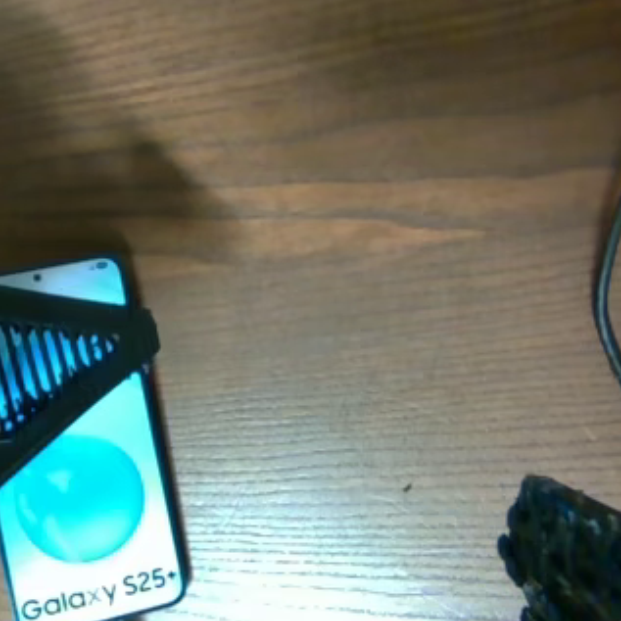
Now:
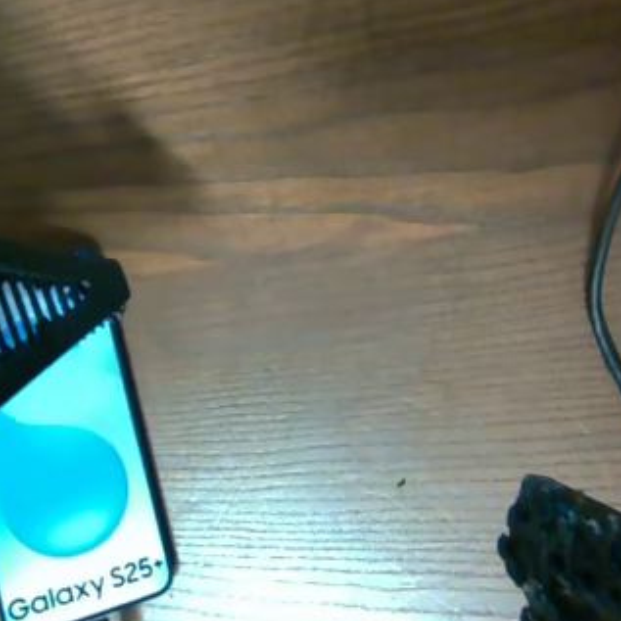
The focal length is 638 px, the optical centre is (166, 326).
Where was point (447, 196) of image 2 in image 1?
[453, 202]
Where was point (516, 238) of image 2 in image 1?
[522, 243]
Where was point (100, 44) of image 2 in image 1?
[107, 49]
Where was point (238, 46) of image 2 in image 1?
[244, 51]
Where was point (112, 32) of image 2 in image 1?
[119, 37]
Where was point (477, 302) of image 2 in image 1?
[483, 308]
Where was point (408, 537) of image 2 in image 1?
[413, 542]
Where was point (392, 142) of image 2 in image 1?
[398, 147]
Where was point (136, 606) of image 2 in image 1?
[145, 613]
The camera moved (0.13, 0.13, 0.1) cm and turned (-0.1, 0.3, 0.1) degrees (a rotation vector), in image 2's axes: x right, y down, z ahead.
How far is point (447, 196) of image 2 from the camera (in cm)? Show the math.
In image 1: (453, 202)
Lens distortion: small
With the camera's turn undone = (453, 202) rotated by (0.1, -0.3, -0.1) degrees = (449, 201)
Parallax in y = 201 - 196 = 5 px, too small to triangulate
Depth ~ 25.1 cm
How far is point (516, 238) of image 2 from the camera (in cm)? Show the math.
In image 1: (522, 243)
Lens distortion: small
With the camera's turn undone = (522, 243) rotated by (0.1, -0.3, -0.1) degrees = (518, 241)
Parallax in y = 241 - 238 = 3 px, too small to triangulate
Depth ~ 24.4 cm
